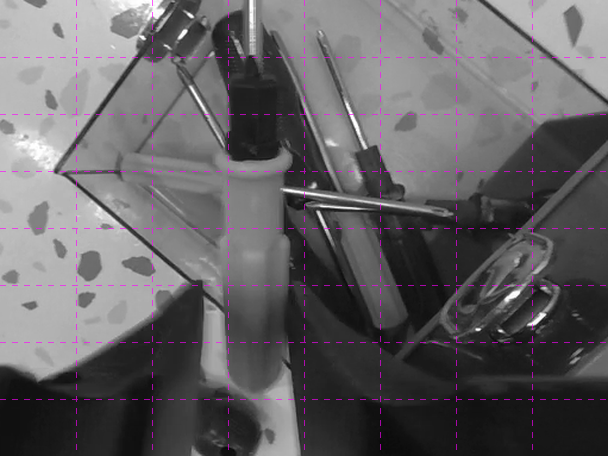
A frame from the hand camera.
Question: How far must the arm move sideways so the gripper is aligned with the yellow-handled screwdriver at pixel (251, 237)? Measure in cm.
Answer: It's 0.2cm to the right.

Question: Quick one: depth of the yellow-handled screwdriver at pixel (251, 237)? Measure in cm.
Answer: 12.8cm.

